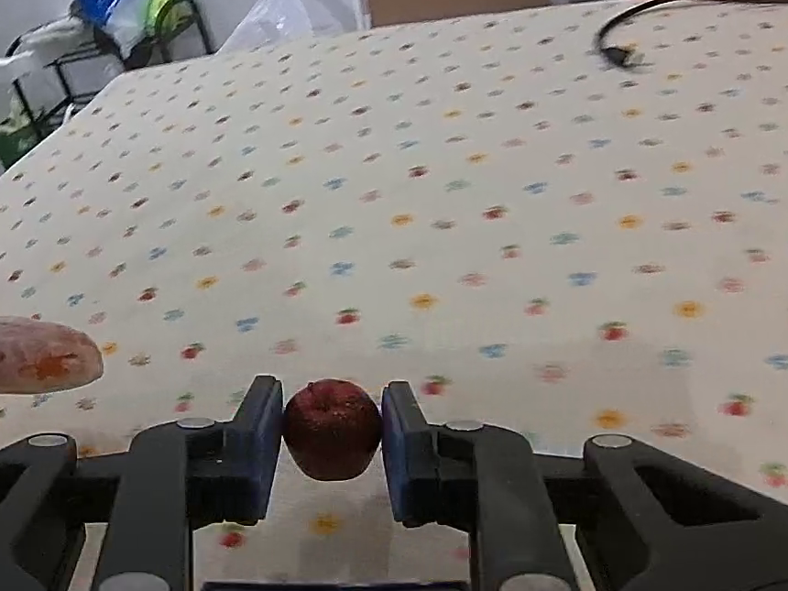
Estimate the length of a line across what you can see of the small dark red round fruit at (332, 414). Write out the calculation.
True size ≈ 2.0 cm
Edge pixels: (332, 378), (332, 481)
Apparent size = 481 - 378 = 103 px
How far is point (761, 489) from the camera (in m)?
0.14
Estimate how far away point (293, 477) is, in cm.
18.2
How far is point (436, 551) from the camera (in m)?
0.15
